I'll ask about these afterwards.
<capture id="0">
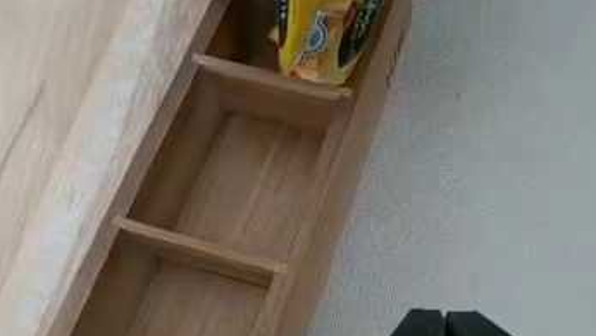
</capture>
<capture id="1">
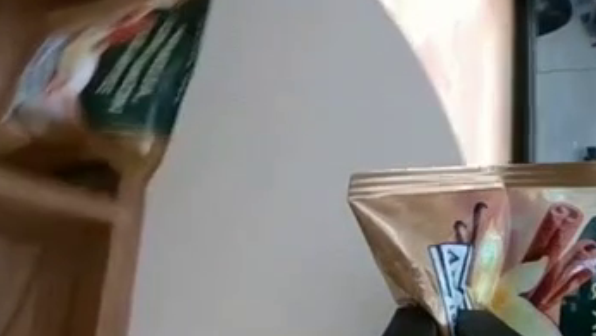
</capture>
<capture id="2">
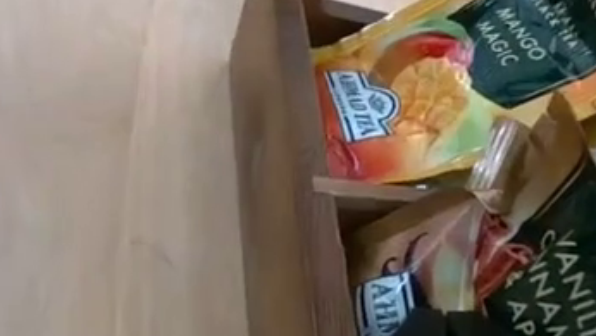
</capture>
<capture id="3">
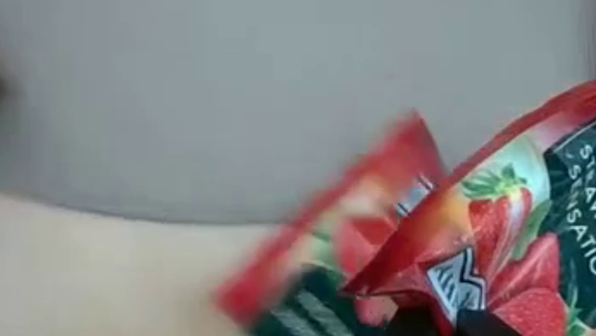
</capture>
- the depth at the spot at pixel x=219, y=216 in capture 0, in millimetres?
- The camera is 263 mm from the spot at pixel x=219, y=216 in capture 0.
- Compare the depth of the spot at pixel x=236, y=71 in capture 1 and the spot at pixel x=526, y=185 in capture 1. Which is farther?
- The spot at pixel x=236, y=71 in capture 1 sits farther back.
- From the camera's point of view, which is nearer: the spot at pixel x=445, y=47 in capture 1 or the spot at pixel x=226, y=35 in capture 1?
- The spot at pixel x=226, y=35 in capture 1 is closer.
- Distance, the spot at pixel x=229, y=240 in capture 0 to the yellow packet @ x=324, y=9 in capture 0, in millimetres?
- About 108 mm.
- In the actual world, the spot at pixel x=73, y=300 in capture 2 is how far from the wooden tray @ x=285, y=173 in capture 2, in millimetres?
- Approximately 56 mm.
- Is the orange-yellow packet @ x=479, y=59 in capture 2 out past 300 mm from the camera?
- No
